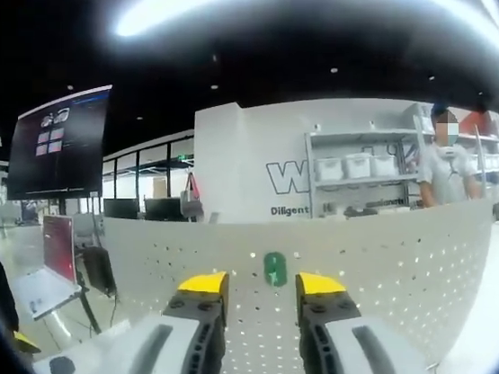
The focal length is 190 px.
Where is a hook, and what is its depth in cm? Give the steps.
Position in the image: (274, 268)
Edge pixels: (263, 269), (286, 269)
Apparent size = 286 - 263 = 23 px
Actual size: about 2.6 cm
Depth = focal length * actual size / apparent size = 190 * 2.6 / 23 = 21.5 cm
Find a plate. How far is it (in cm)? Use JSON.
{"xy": [392, 261], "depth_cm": 17.2}
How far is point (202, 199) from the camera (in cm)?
279.8
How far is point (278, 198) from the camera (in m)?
2.730
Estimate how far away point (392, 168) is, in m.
1.831
